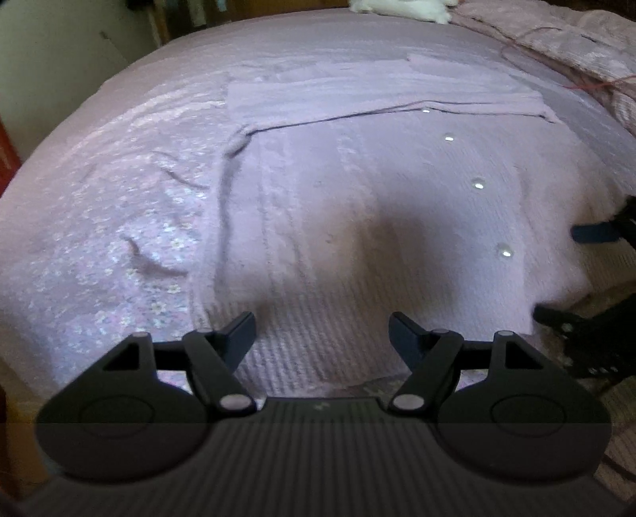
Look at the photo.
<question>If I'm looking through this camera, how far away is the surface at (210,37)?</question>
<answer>87.6 centimetres</answer>
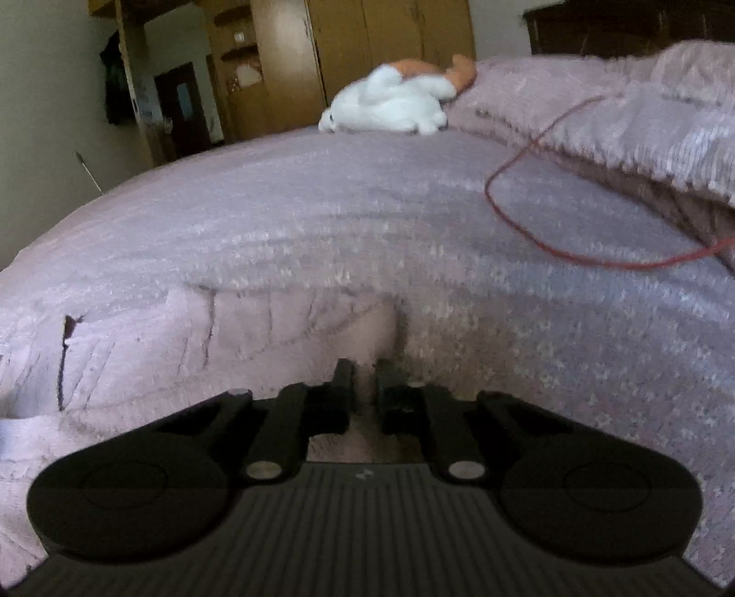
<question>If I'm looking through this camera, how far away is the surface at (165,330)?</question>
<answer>22.4 centimetres</answer>
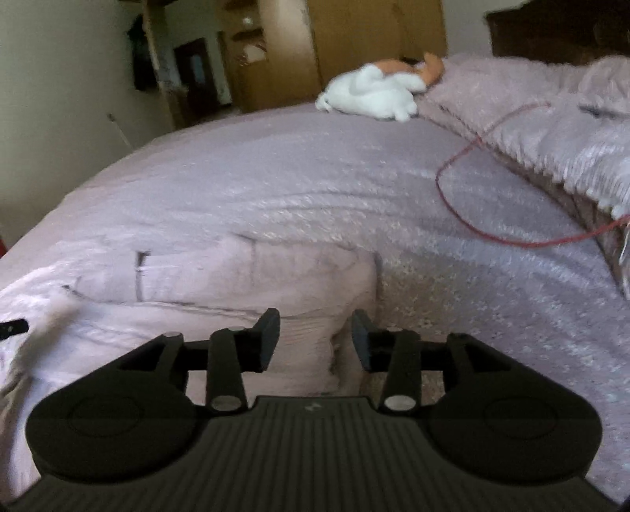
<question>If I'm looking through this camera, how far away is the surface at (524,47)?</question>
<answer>96.3 centimetres</answer>
